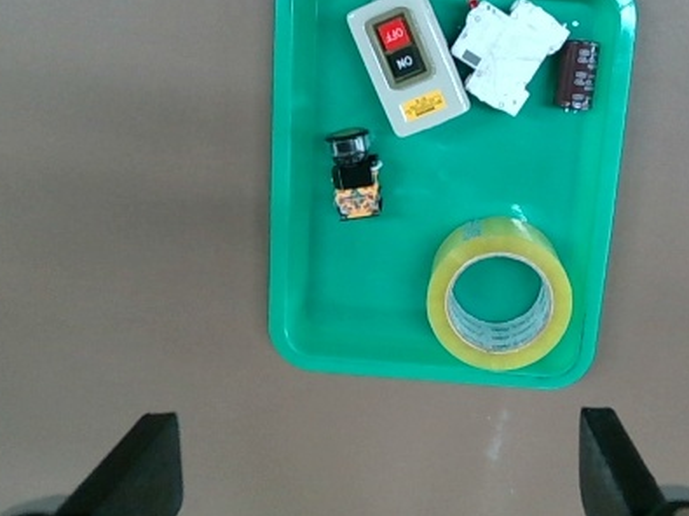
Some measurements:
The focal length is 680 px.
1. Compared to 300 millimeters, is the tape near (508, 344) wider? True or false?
false
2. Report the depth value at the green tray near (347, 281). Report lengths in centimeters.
about 56.4 centimeters
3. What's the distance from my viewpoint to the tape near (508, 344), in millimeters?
about 528 millimeters
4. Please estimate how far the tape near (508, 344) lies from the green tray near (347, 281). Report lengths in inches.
about 5.6 inches
